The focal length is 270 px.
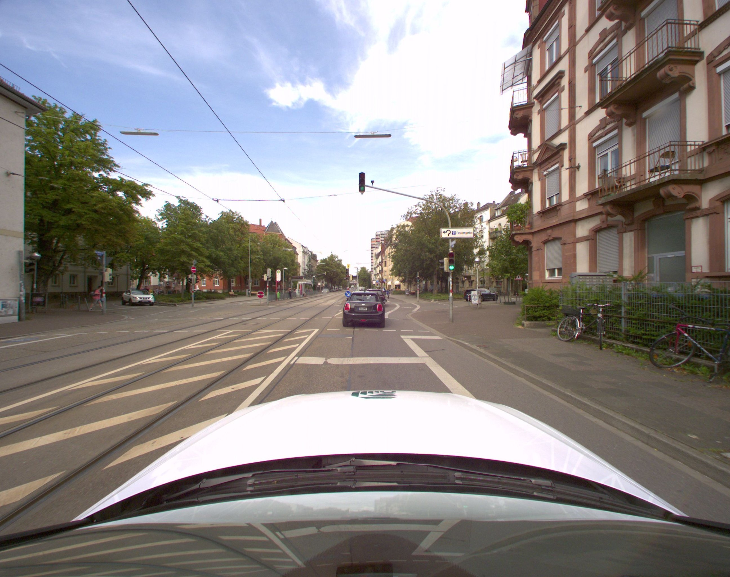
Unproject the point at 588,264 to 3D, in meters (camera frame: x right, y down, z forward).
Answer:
(9.76, -0.97, 12.21)

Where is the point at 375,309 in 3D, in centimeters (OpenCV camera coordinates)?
(19, 82, 1027)

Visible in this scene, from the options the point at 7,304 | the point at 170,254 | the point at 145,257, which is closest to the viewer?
the point at 7,304

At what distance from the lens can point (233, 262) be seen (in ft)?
146

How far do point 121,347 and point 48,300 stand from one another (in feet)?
57.3

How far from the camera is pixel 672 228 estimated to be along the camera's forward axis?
30.0 ft

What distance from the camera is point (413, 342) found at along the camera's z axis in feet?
25.7

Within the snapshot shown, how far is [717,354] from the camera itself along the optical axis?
13.4 ft

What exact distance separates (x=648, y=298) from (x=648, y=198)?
6601 mm

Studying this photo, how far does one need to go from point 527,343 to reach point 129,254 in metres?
48.8

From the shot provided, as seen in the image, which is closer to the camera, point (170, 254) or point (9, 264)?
point (9, 264)

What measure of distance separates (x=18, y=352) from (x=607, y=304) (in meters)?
14.3

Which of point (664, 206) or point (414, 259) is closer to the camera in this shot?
point (664, 206)

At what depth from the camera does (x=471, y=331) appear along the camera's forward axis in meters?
9.32

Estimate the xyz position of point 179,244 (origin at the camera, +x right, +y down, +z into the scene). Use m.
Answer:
(-22.73, -5.01, 32.63)

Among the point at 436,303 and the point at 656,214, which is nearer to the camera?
the point at 656,214

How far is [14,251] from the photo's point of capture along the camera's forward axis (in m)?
12.6

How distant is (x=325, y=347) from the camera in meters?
7.05

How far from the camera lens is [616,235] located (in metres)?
11.1

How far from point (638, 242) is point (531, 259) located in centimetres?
707

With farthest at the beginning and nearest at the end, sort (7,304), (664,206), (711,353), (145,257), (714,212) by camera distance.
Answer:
1. (145,257)
2. (7,304)
3. (664,206)
4. (714,212)
5. (711,353)

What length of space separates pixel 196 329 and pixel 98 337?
8.73 ft

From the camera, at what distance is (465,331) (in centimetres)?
944
